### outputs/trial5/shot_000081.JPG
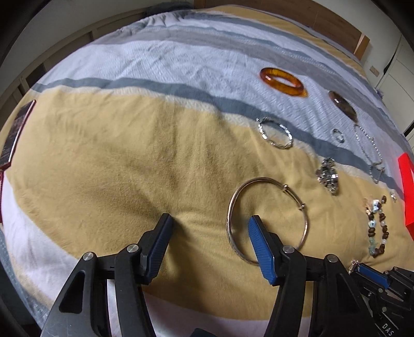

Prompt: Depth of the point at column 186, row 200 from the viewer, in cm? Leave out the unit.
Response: 10.6

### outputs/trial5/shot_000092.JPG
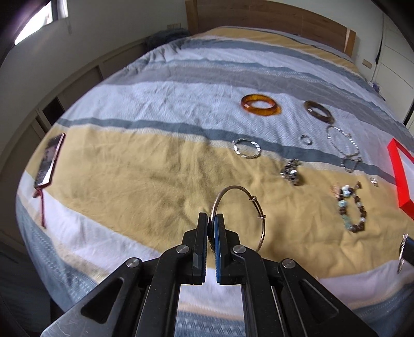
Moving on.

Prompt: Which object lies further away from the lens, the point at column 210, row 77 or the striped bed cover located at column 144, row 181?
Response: point at column 210, row 77

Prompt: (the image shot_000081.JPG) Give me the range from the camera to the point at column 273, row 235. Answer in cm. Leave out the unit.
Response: 8.7

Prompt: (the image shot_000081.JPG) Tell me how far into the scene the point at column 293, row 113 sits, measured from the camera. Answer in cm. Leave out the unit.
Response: 16.8

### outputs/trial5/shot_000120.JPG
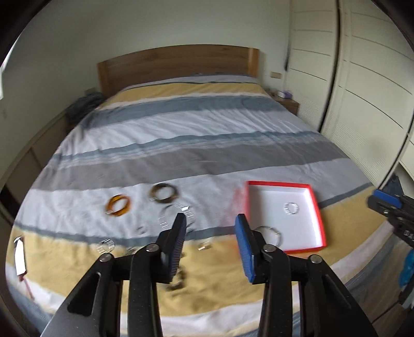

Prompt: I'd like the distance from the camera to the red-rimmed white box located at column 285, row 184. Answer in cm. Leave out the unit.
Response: 43.5

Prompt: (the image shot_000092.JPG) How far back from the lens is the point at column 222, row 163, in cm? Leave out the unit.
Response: 21.0

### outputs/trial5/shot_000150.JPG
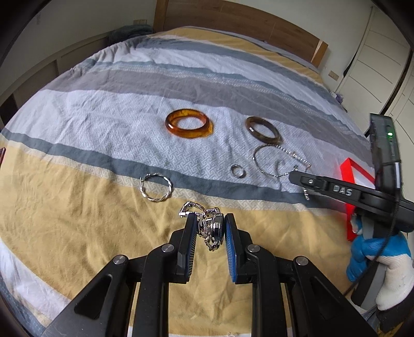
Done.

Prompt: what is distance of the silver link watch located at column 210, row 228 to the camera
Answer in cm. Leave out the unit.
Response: 10.7

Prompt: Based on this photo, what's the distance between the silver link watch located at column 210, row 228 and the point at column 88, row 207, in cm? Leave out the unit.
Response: 14.7

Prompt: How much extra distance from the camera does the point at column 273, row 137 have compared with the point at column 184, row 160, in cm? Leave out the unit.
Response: 7.4

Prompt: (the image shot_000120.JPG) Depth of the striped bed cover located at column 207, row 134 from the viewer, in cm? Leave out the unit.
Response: 69.3

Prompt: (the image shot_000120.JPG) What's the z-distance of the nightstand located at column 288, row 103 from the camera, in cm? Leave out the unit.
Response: 161.0

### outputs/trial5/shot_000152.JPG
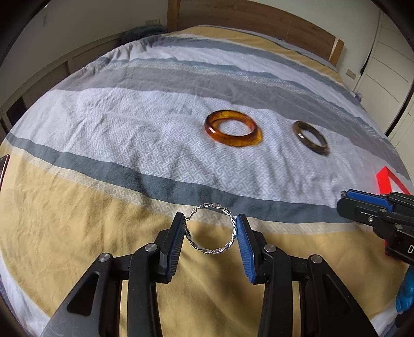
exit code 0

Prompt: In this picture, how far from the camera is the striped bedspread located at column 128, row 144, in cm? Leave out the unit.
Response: 17.2

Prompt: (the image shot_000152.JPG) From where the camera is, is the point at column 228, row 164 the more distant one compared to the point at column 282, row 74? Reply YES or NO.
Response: NO

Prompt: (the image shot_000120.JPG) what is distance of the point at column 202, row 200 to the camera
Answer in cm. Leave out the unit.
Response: 42.9

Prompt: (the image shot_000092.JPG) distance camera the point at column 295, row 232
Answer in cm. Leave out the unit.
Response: 15.5

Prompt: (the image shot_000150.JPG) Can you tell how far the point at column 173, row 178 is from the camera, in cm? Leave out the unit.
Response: 19.8

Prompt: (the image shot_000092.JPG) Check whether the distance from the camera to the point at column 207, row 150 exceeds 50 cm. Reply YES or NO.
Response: NO

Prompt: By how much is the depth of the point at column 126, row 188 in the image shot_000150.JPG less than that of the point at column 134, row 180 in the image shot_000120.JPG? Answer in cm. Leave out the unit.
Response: 30.9

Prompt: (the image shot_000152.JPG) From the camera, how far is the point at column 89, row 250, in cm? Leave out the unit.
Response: 10.0

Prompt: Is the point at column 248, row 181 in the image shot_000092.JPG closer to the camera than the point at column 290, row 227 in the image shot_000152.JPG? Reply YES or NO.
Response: NO

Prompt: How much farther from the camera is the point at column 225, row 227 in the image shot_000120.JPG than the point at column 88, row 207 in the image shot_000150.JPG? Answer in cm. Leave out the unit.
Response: 22.9

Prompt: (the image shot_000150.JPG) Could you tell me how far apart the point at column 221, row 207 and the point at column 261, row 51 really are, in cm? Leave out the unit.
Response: 133.9

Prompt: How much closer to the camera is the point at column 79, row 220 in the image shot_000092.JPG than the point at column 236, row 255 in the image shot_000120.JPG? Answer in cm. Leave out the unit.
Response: 16.7

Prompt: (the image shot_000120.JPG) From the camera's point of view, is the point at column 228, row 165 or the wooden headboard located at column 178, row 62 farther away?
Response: wooden headboard located at column 178, row 62

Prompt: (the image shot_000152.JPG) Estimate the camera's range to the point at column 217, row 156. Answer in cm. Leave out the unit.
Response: 18.3

